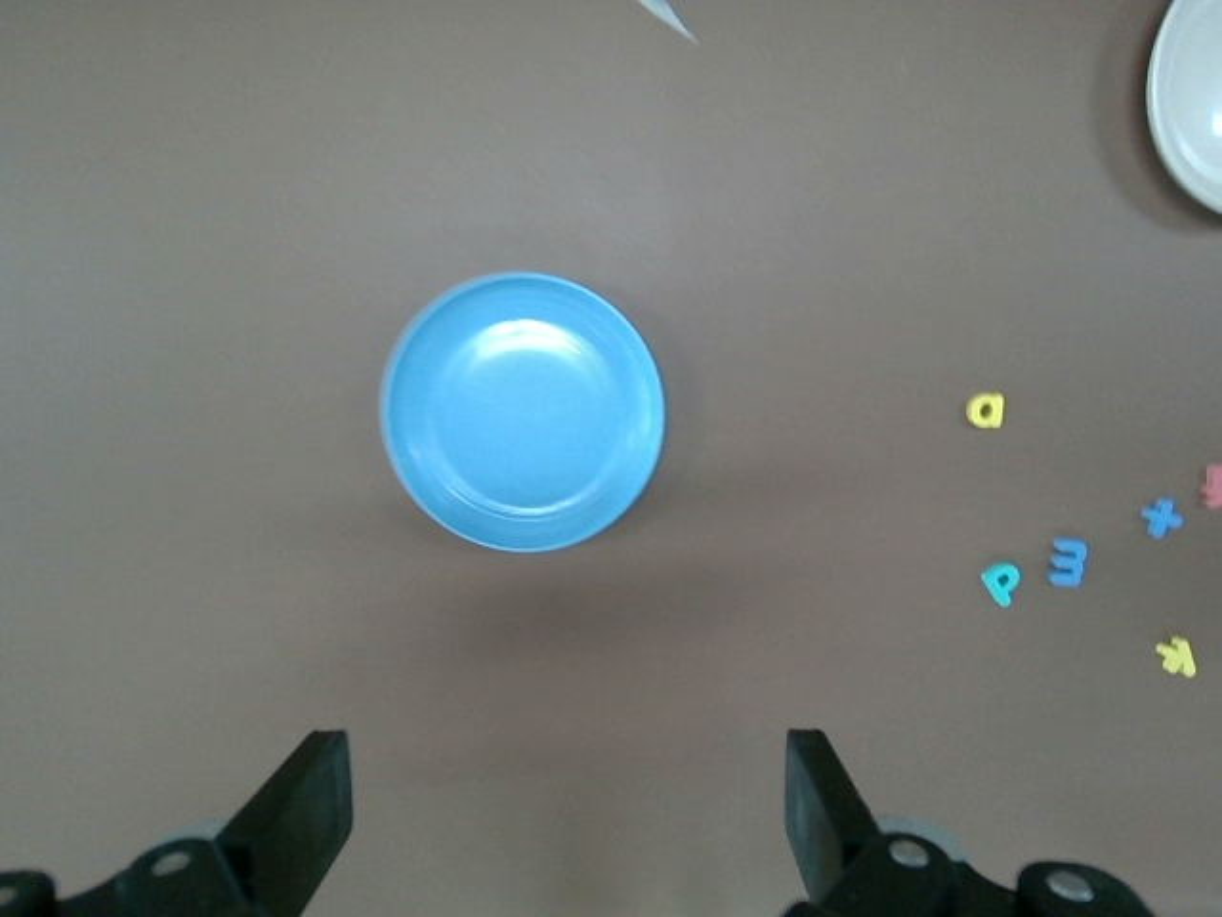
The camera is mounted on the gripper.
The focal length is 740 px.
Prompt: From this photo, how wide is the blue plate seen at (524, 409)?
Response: ~19.7 cm.

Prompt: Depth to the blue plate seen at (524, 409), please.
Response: ~53.7 cm.

